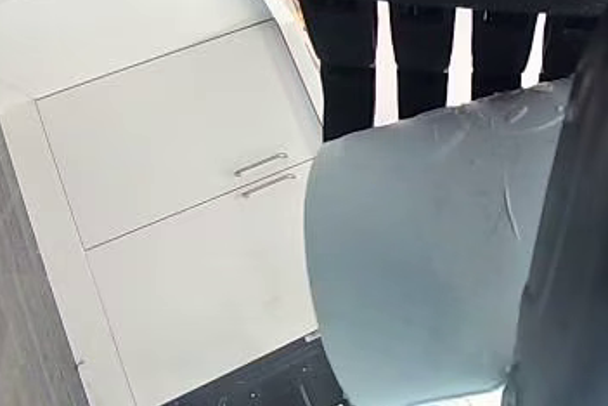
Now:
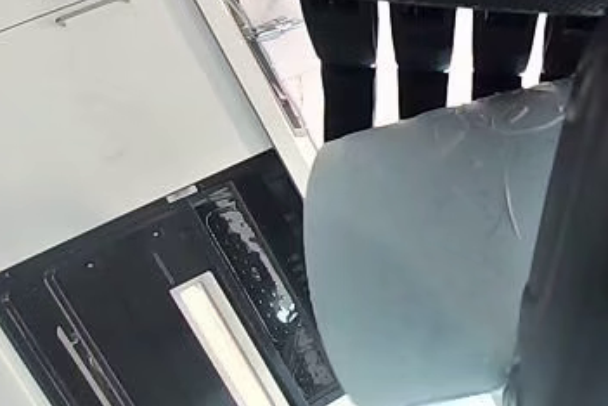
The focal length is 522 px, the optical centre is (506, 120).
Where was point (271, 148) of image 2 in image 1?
hidden
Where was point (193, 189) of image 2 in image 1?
hidden
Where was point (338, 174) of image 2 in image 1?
on the gripper
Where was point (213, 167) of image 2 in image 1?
hidden
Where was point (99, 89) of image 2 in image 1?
[266, 244]
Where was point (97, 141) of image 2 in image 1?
[260, 287]
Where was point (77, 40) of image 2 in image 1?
[254, 210]
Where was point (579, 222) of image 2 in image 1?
on the gripper
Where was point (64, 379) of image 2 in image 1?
out of view
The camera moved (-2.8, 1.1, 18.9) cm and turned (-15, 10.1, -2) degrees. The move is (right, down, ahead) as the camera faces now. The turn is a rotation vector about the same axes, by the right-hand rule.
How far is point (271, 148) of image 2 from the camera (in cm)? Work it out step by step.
Same point in image 1: hidden, so can't triangulate
Depth by eye ≈ 116.3 cm
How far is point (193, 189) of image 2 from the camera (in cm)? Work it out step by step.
Same point in image 1: hidden, so can't triangulate
Depth by eye ≈ 113.2 cm
